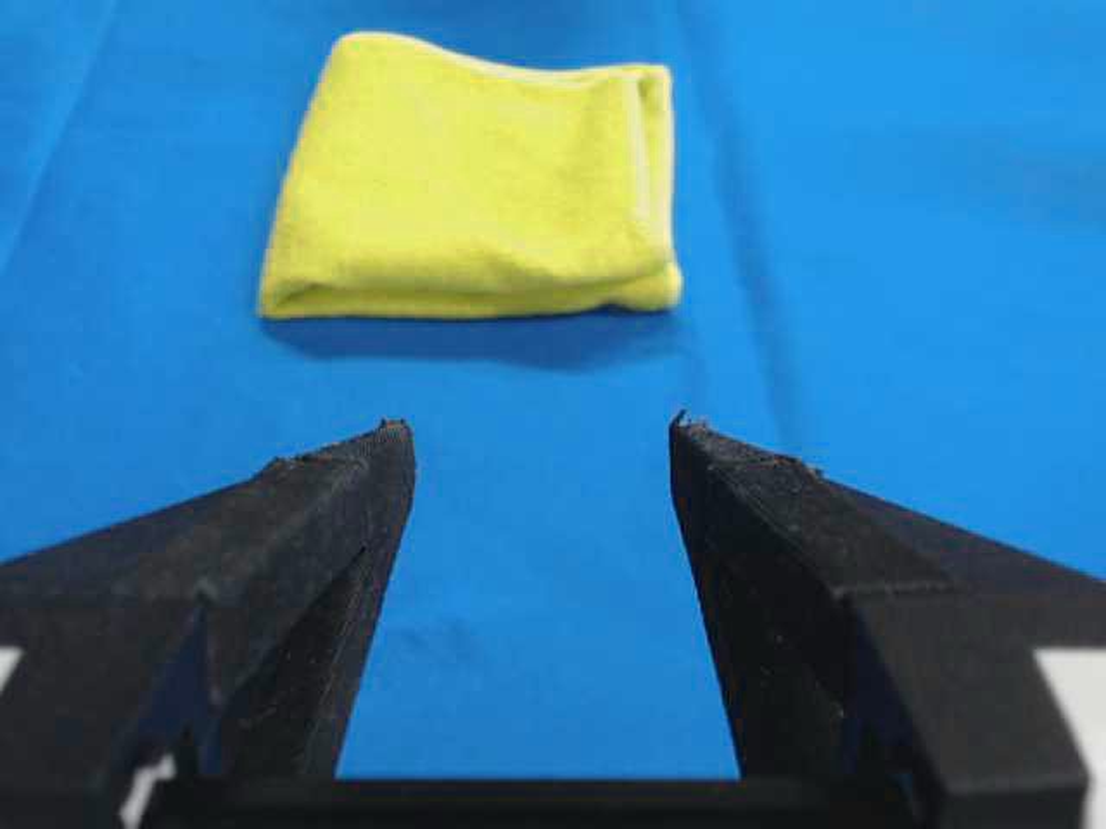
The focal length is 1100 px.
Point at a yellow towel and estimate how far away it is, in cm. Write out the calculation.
Location: (458, 185)
Endpoints: (287, 175), (671, 175)
Apparent size = 671 − 287 = 384 px
Physical size ≈ 14.3 cm
Depth = focal length × physical size ÷ apparent size = 1100 × 14.3 ÷ 384 = 41.0 cm
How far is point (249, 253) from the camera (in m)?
0.42
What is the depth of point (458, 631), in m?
0.31
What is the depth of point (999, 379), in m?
0.38
